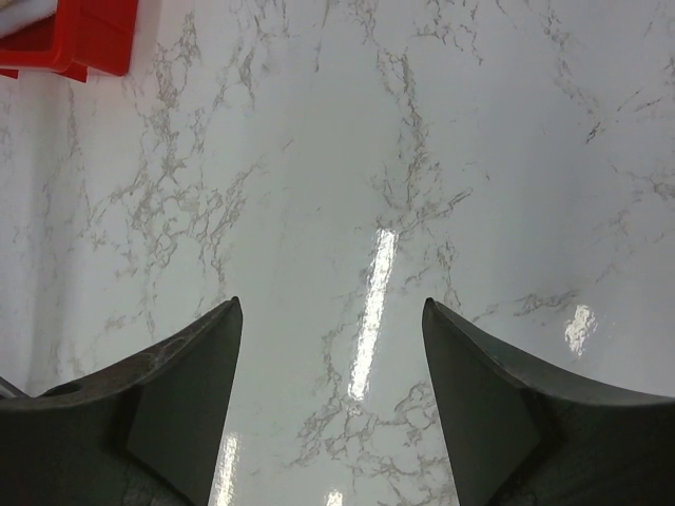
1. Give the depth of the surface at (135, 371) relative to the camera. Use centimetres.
8.6 cm
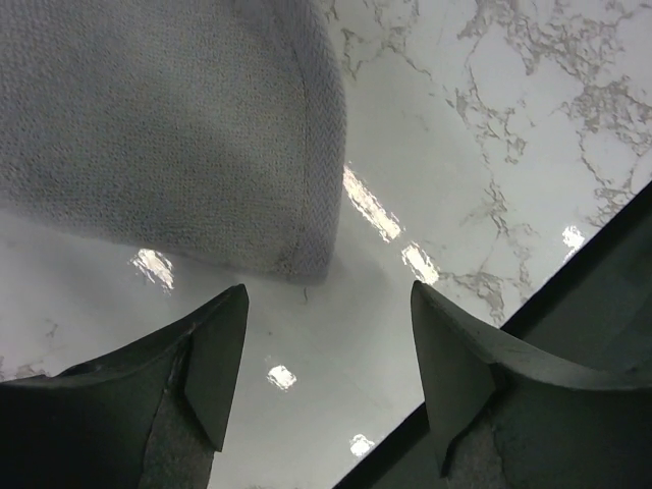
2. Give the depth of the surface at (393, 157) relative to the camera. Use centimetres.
16.1 cm
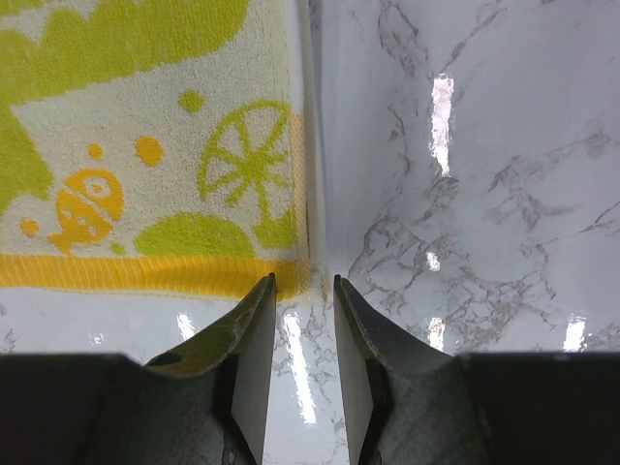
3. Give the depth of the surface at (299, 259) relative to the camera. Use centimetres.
15.1 cm
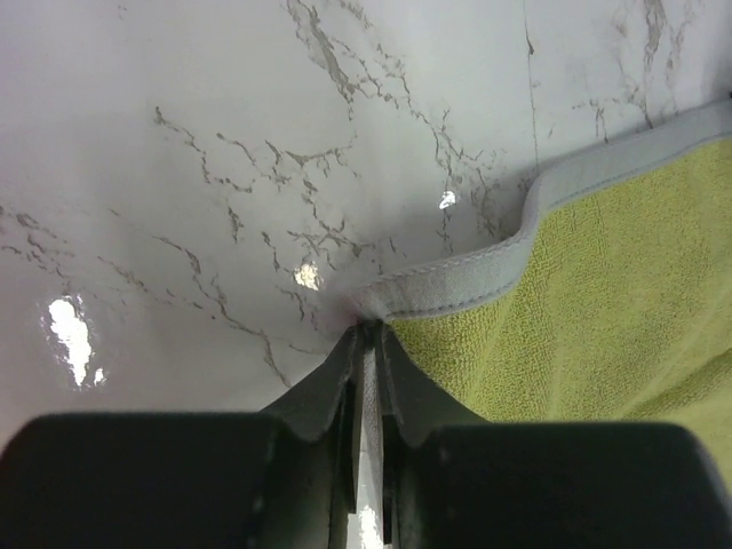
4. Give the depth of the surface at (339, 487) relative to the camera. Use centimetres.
7.6 cm
